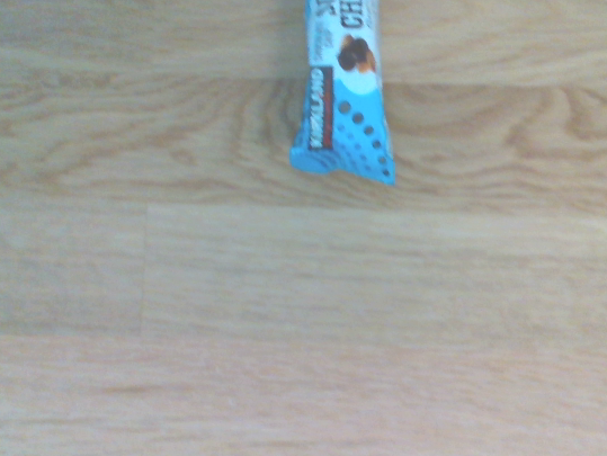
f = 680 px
Locate the protein bar and estimate the distance from the camera (mm). Don't guess: give "missing" if it isn't shown.
345,61, 253mm
